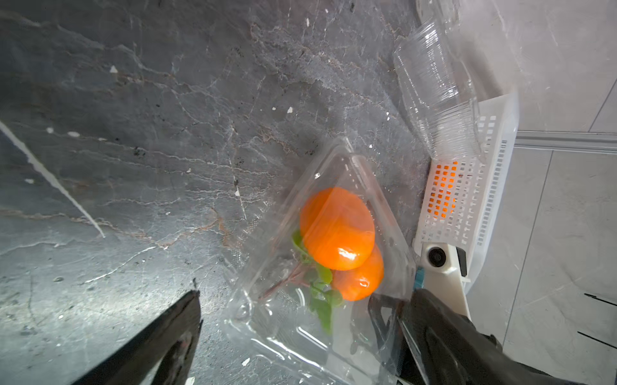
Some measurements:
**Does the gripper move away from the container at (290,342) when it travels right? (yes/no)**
yes

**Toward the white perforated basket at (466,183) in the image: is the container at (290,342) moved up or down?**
up

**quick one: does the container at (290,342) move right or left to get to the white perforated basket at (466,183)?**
right

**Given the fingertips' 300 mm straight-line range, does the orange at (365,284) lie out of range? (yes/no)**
no

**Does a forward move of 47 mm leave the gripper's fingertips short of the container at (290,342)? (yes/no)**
yes

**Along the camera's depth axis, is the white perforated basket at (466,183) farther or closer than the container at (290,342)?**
farther

